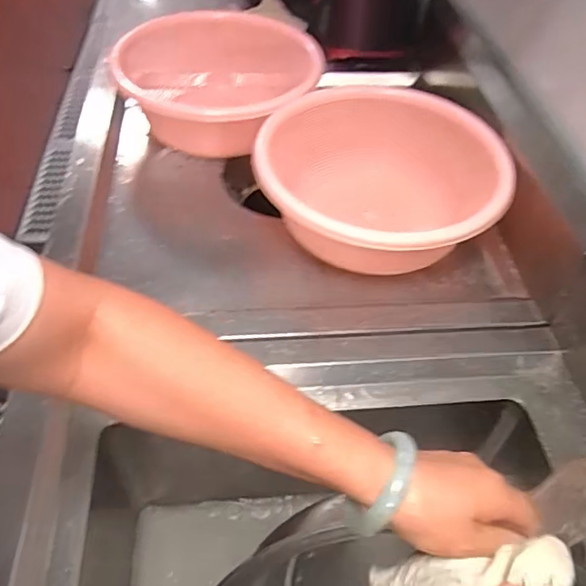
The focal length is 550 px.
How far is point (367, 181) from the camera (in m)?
0.753
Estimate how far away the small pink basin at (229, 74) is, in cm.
97.5
